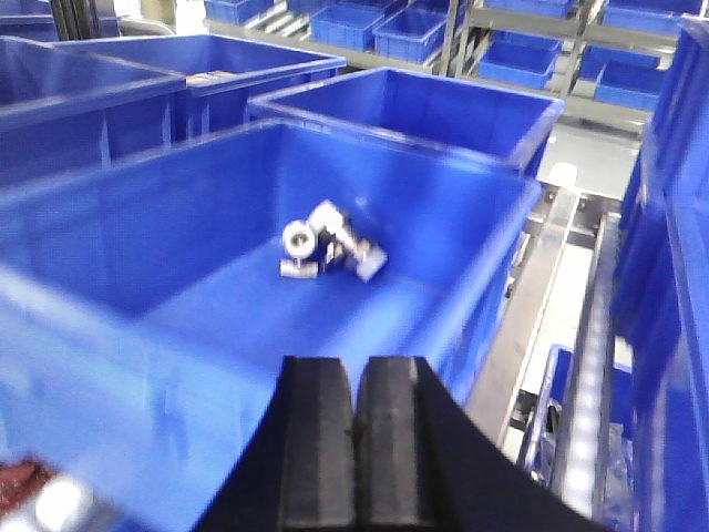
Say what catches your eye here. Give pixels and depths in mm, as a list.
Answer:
- blue box [167,200]: 506 mm

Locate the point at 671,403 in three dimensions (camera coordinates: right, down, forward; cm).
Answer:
(21.3, 10.5, 37.1)

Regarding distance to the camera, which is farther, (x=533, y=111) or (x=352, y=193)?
(x=533, y=111)

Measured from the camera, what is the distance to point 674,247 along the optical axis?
42.9cm

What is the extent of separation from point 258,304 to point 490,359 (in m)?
0.235

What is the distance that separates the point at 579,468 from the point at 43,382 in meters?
0.386

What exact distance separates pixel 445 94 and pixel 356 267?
54.3cm

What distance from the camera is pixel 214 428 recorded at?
0.842ft

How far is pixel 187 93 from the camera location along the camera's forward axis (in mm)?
718

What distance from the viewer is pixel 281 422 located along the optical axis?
95 mm

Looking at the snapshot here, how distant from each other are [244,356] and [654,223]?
405 mm

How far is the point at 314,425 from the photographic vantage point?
0.311ft

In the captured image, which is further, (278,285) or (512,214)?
(278,285)

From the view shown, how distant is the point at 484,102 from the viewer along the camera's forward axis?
3.327ft

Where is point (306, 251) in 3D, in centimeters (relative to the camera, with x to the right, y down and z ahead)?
(-5.2, 0.4, 60.1)

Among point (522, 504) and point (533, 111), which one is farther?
point (533, 111)

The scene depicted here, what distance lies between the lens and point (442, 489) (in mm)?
77

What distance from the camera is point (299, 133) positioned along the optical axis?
639mm
